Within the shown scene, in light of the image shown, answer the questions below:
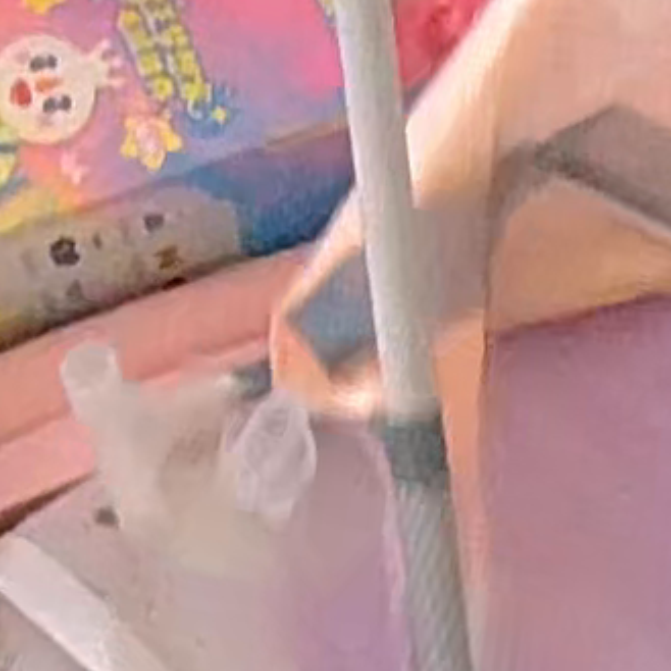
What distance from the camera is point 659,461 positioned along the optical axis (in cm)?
52.2

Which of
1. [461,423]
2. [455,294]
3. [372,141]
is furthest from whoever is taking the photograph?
[461,423]

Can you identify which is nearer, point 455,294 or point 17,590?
point 455,294

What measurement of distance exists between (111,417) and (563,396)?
0.17 meters

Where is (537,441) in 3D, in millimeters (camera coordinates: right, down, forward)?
(73, 39, 517)

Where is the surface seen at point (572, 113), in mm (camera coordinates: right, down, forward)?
(90, -84, 538)

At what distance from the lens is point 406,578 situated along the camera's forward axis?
40.2 cm

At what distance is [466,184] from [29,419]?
8.08 inches

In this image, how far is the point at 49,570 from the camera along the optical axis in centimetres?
51.2

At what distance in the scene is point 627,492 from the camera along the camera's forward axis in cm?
51.2

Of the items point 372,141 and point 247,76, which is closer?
point 372,141

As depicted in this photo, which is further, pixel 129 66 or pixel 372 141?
pixel 129 66

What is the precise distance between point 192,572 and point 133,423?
5.6 cm

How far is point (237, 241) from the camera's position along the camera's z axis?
1.907 ft

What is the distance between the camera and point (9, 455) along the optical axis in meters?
0.55

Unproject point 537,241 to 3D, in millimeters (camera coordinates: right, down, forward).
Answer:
(77, -36, 543)

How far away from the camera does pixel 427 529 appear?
40.0 centimetres

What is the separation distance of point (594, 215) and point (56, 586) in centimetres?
24.5

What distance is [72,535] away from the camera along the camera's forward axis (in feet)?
1.71

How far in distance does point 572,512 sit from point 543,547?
1.8cm

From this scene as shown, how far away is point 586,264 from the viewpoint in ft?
1.78

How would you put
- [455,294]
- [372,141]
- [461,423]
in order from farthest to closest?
[461,423] > [455,294] > [372,141]

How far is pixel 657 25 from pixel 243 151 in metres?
0.17
